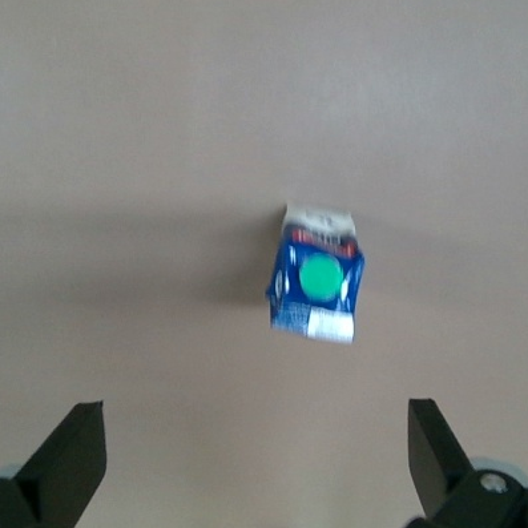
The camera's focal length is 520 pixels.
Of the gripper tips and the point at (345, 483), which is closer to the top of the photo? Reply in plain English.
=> The gripper tips are closer to the top edge than the point at (345, 483).
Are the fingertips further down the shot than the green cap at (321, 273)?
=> Yes.
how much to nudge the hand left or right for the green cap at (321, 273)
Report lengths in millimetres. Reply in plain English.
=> The left/right displacement of the green cap at (321, 273) relative to the tool tip is 38 millimetres right.
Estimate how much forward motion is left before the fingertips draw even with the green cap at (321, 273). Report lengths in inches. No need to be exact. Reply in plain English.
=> Along the gripper's pointing direction, the green cap at (321, 273) lies ahead of the fingertips by 10 inches.
